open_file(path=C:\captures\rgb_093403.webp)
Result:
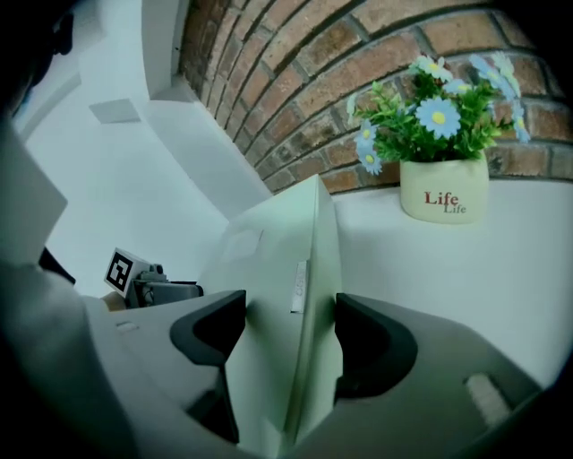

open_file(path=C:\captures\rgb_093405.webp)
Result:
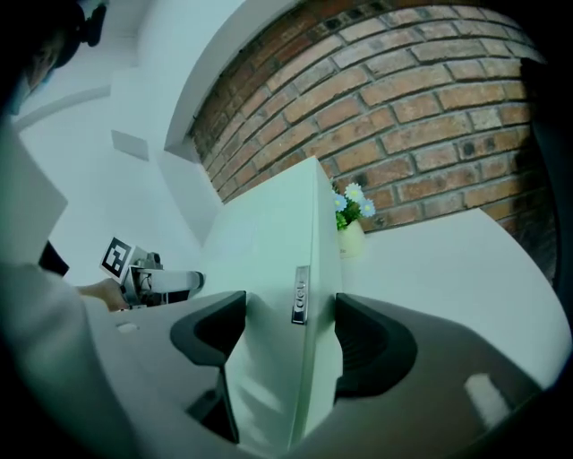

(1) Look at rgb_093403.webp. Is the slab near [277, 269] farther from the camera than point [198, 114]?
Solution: no
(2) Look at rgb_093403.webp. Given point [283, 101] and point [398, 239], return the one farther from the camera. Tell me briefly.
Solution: Between point [283, 101] and point [398, 239], the object deeper in the scene is point [283, 101].
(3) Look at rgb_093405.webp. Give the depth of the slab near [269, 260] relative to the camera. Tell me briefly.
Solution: The slab near [269, 260] sits 3.9 in from the camera.
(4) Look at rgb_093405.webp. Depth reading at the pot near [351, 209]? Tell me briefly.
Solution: The pot near [351, 209] lies at roughly 10.0 in from the camera.
